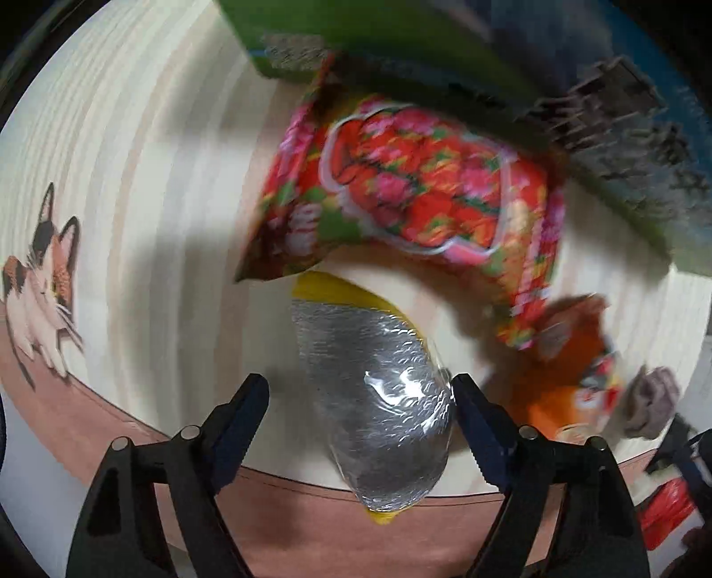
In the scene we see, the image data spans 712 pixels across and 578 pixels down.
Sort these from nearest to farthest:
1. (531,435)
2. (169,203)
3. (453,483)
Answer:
(531,435) < (169,203) < (453,483)

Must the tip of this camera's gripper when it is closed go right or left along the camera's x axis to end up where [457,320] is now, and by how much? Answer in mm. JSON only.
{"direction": "right", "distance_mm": 37}

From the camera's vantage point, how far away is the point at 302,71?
0.070 metres

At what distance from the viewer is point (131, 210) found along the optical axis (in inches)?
3.26

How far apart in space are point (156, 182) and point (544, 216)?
0.469 ft

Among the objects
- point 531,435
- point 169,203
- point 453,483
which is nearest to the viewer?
point 531,435

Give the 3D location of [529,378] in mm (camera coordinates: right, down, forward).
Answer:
(70, 32, 93)

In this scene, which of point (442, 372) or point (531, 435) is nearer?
point (531, 435)

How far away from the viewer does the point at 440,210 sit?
66mm

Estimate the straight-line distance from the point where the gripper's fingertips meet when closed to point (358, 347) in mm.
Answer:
51

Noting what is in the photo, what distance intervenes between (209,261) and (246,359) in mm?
39

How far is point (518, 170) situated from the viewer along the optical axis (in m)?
0.067

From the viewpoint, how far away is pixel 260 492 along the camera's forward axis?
11.1cm

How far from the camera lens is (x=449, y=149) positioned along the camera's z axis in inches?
2.55

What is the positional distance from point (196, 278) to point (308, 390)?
60 mm

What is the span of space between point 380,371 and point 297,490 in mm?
86

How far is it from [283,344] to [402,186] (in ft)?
0.215

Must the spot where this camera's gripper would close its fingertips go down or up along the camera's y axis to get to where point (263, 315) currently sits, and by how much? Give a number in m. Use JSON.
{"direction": "up", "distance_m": 0.029}

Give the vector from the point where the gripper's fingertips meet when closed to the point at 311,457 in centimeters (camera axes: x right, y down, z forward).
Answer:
(-2.0, 3.4, -2.5)

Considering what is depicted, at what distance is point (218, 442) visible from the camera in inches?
2.44

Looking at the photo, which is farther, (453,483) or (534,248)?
(453,483)

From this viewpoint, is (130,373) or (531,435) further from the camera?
(130,373)

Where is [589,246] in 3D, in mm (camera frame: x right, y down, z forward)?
(108, -25, 92)

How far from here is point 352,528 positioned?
119 millimetres

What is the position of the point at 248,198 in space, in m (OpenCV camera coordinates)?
(-0.038, -0.035, 0.085)

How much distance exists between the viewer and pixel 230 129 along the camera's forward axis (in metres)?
0.080

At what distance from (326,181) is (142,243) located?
0.084 meters
